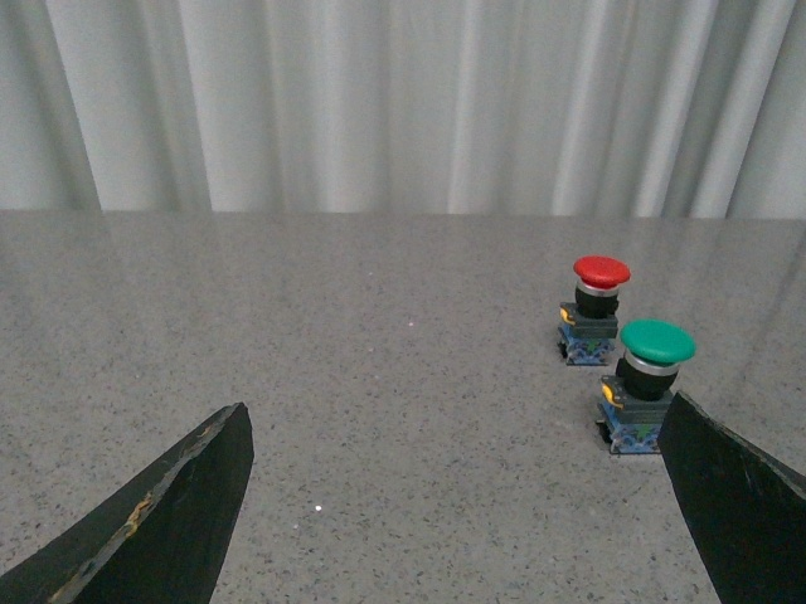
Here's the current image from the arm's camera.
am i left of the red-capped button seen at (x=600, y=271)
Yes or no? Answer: Yes
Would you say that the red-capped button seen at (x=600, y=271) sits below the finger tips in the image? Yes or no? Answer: No.
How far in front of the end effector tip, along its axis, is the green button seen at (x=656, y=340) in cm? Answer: Ignoring sideways offset, the green button seen at (x=656, y=340) is ahead of the fingertips along the approach axis by 14.9 centimeters.
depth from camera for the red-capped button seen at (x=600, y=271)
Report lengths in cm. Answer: Looking through the camera, the red-capped button seen at (x=600, y=271) is about 34.6 centimeters away.
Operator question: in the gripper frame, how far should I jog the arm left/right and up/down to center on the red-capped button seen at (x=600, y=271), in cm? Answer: In the end effector's frame, pointing the fingers straight at the red-capped button seen at (x=600, y=271) calls for a shift of 12.8 centimeters to the right and 8.1 centimeters down.
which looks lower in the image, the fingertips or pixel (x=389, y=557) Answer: In the image, pixel (x=389, y=557) appears lower than the fingertips.
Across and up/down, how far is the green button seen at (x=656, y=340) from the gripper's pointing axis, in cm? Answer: The sideways and vertical offset from the gripper's axis to the green button seen at (x=656, y=340) is 12.9 centimeters to the right and 8.1 centimeters down.
